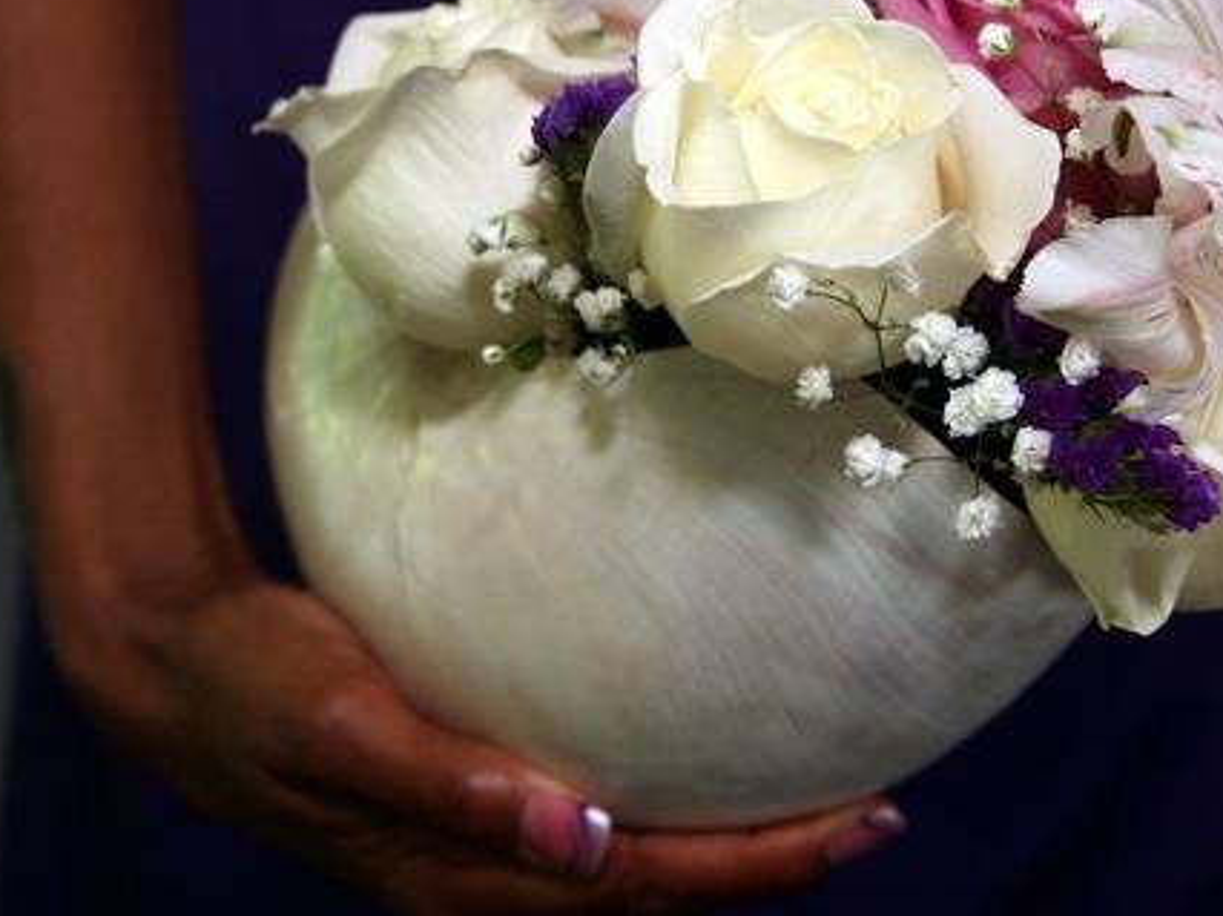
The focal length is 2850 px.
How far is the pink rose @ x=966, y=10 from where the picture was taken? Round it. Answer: About 53cm.
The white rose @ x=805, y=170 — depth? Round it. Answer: About 49cm.
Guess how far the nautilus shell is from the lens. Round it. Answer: About 55cm.
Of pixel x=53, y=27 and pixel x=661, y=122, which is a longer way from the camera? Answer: Pixel x=53, y=27.
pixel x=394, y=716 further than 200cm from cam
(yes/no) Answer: No.
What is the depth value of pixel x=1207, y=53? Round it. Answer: About 49cm.
